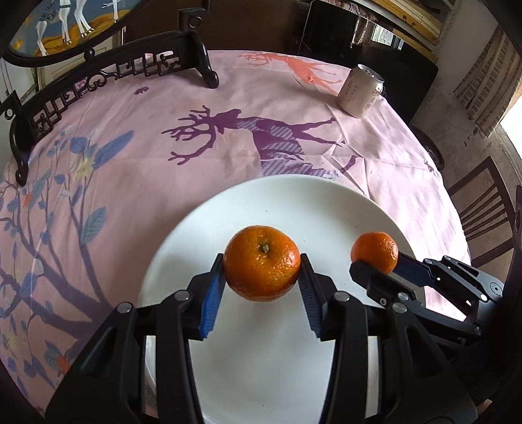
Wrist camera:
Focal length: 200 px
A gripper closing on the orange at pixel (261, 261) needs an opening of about 4.1 cm.
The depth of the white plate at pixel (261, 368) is 11.9 cm.
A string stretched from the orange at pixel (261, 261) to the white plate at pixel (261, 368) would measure 10.1 cm.
